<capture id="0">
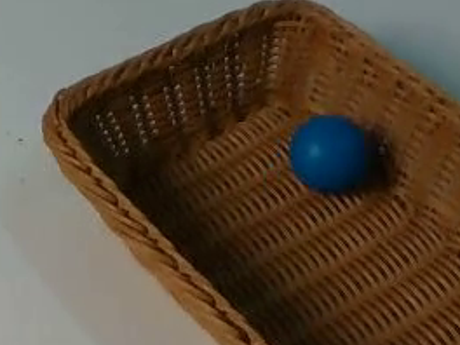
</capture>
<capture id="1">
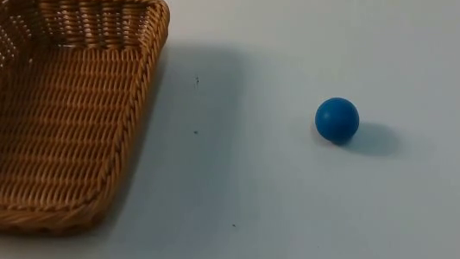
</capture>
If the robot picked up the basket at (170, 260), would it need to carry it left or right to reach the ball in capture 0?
Right.
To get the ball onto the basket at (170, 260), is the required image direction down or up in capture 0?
Down.
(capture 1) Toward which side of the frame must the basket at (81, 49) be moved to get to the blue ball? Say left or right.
Right.
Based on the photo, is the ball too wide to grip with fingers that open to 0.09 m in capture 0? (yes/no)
No.
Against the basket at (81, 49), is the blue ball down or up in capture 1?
Down.
